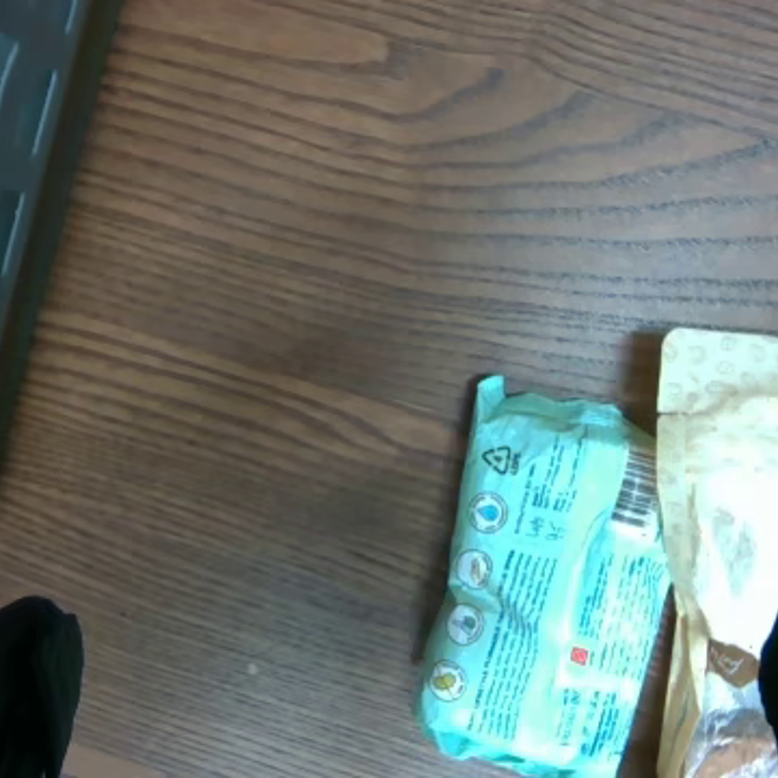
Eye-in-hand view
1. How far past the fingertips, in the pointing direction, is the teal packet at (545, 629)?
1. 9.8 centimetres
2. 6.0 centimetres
1
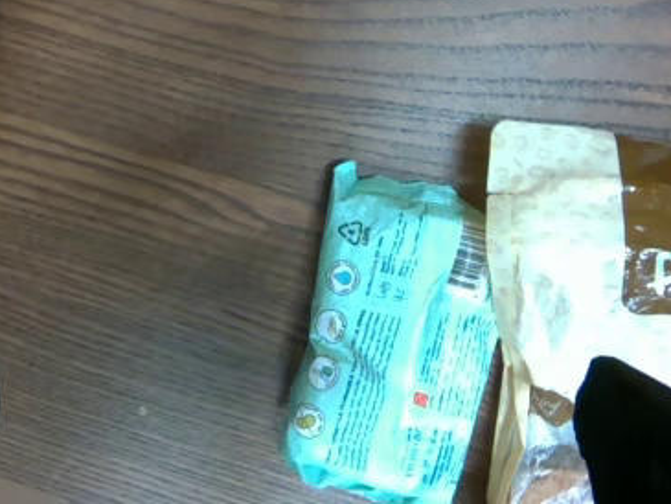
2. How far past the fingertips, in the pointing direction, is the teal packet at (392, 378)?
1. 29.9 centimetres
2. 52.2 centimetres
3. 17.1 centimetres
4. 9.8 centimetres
4
